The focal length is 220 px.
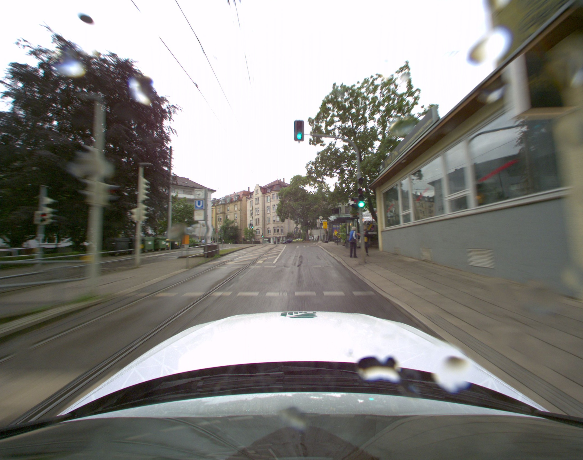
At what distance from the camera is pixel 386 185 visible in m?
12.5

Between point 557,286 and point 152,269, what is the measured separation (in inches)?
544

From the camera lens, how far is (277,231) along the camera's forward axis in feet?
236

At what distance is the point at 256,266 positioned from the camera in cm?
1019

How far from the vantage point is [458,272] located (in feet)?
22.0

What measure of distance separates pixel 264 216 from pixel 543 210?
73889 mm

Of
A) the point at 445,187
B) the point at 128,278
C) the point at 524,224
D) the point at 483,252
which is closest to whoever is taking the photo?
the point at 524,224

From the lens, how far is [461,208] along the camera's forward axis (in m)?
7.31

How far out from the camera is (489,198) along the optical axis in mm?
6159

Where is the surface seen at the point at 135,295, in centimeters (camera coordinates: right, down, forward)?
(-452, 186, 618)

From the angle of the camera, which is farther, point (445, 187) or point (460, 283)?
point (445, 187)

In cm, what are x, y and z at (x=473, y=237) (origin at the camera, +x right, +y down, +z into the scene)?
(503, 26, 616)

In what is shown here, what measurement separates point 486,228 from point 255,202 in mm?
76172

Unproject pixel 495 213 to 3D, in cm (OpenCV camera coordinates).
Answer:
(497, -38, 541)

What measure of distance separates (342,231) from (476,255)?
17.6 metres

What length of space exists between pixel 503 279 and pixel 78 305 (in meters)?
9.98

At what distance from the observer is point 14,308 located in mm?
5464

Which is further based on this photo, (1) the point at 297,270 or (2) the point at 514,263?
(1) the point at 297,270

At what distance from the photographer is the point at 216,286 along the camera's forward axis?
22.2ft

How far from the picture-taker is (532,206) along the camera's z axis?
179 inches

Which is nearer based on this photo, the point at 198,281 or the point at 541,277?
the point at 541,277

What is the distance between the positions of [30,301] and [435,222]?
41.3 feet

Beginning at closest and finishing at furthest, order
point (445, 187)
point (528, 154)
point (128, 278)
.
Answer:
1. point (528, 154)
2. point (445, 187)
3. point (128, 278)
